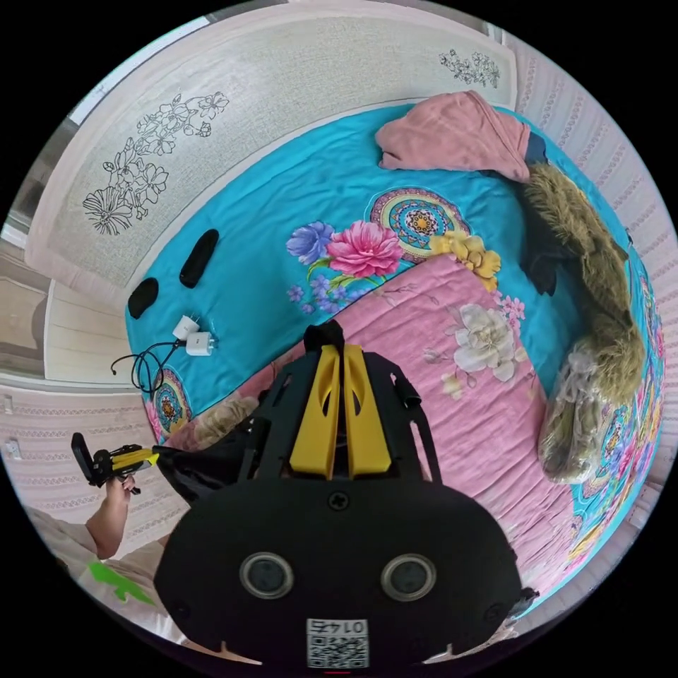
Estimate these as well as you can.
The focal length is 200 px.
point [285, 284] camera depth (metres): 0.317
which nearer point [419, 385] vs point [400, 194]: point [419, 385]
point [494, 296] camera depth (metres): 0.248
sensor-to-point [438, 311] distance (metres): 0.261
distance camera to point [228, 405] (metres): 0.313
